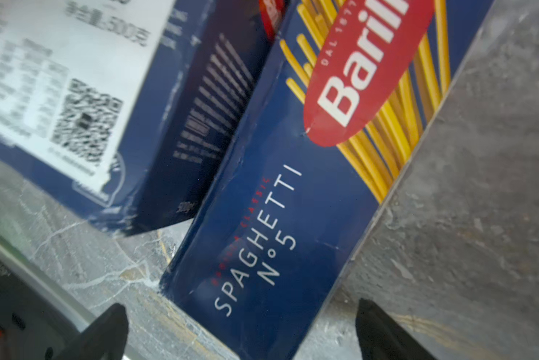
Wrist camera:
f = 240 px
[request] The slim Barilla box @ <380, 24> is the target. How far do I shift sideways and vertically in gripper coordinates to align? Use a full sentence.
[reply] The gripper should go 5.0 centimetres to the right and 9.5 centimetres up.
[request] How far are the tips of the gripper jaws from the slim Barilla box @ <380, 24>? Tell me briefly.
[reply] About 11.4 centimetres straight-line.
